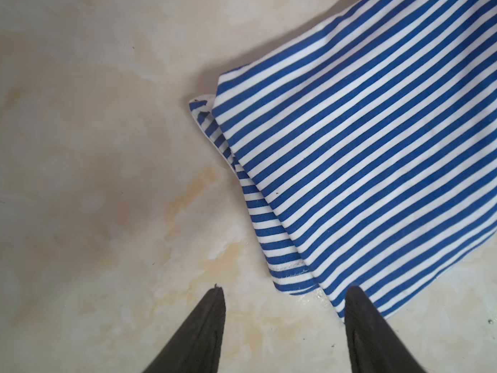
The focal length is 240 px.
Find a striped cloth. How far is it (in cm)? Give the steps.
Pixel: (404, 125)
Edge pixels: (332, 17), (465, 254)
Size in pixels = sqrt((465 - 332)^2 + (254 - 17)^2) = 272 px
True size ≈ 18.9 cm
Depth = focal length * true size / size in pixels = 240 * 18.9 / 272 = 16.7 cm
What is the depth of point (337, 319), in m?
0.188
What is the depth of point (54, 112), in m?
0.171
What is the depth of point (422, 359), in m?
0.195
